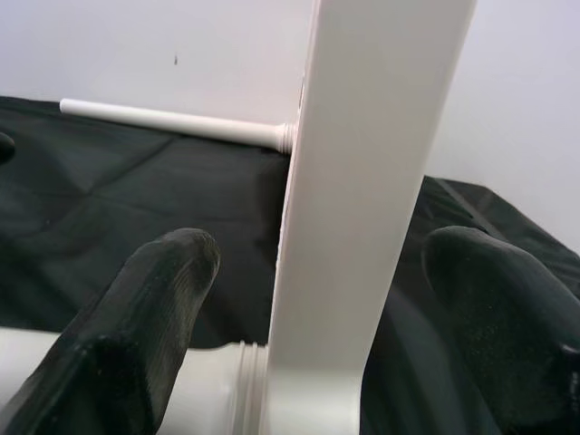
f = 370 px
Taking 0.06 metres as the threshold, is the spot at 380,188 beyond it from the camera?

Yes

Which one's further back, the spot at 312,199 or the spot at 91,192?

The spot at 91,192

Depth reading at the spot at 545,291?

0.06 metres

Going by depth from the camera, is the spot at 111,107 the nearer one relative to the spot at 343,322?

No

